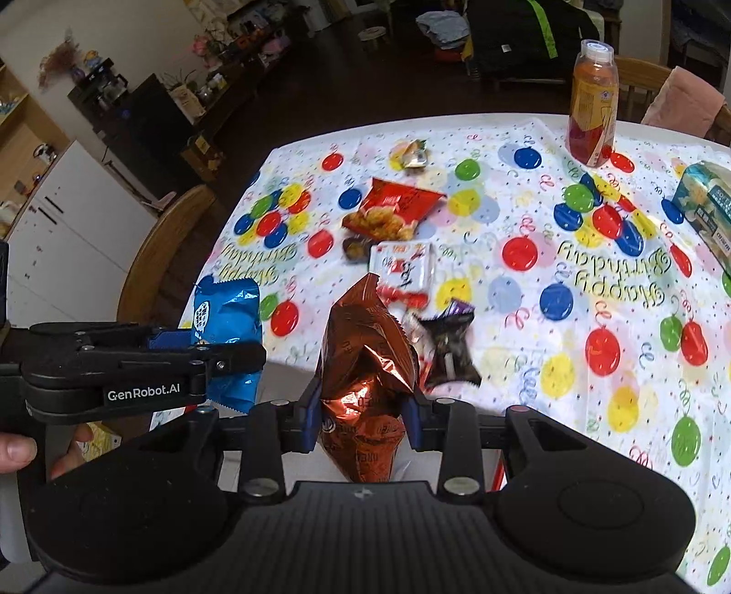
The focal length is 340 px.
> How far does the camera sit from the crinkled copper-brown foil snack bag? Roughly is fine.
The crinkled copper-brown foil snack bag has a depth from the camera of 13 cm.
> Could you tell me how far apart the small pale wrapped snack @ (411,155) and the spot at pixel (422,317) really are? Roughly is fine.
In the real scene, the small pale wrapped snack @ (411,155) and the spot at pixel (422,317) are separated by 25 cm, point to point.
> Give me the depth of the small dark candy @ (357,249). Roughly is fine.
The small dark candy @ (357,249) sits 41 cm from the camera.
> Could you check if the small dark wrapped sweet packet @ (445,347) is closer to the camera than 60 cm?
yep
